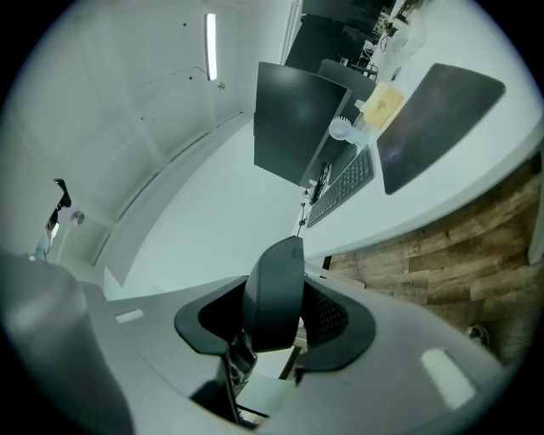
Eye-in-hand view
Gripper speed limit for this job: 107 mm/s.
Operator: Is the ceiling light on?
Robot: Yes, it's on.
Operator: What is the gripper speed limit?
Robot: The gripper speed limit is 107 mm/s.
Operator: From where the camera sits, does the surface at 273,133 lie nearer than the point at 273,296? Yes or no?
Robot: no
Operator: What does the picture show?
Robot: A tilted fisheye view of an office workspace with a white desk, dark screens and a keyboard, with a gripper in the foreground.
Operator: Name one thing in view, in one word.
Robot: Keyboard
Operator: How much farther away does the surface at 226,269 sit than the surface at 325,317?
Robot: 135.0 centimetres
Operator: Which is more close to camera, the surface at 230,200 or the surface at 341,319?
Robot: the surface at 341,319
